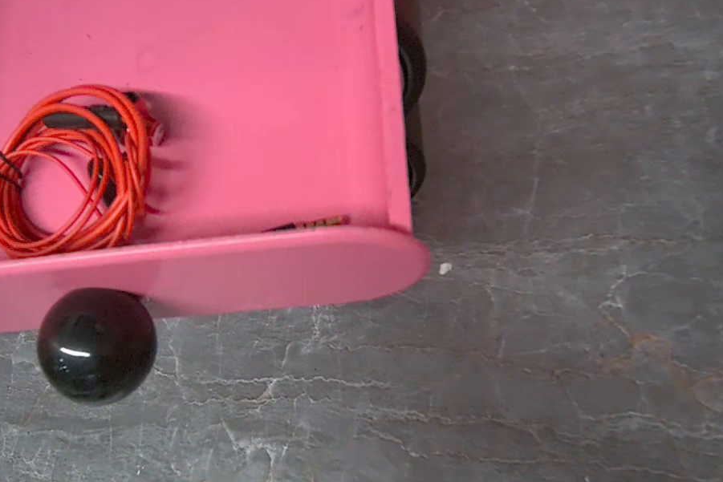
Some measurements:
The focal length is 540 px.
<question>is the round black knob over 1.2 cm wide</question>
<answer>yes</answer>
